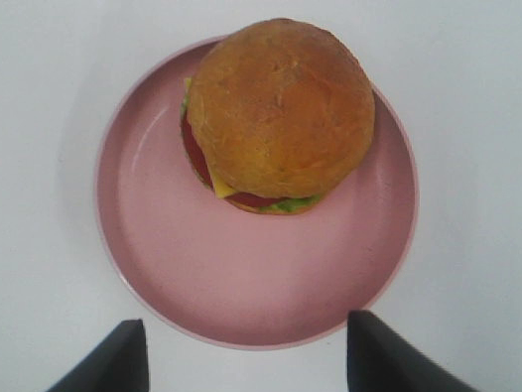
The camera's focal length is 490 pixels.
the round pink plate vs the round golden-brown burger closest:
round golden-brown burger
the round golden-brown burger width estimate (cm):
11.4
